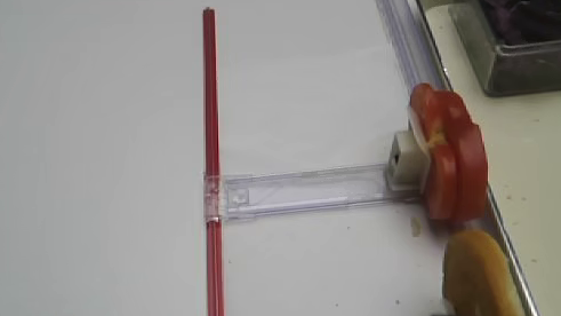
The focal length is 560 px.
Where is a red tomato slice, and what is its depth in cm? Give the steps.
Position in the image: (441, 184)
Endpoints: (440, 144), (440, 219)
Size in pixels = 219 − 144 = 75 px
Actual size ≈ 4.6 cm
Distance from the camera = focal length × actual size / size in pixels = 560 × 4.6 / 75 = 34.3 cm
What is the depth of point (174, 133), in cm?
45.3
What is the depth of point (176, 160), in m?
0.436
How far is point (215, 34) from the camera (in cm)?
51.5
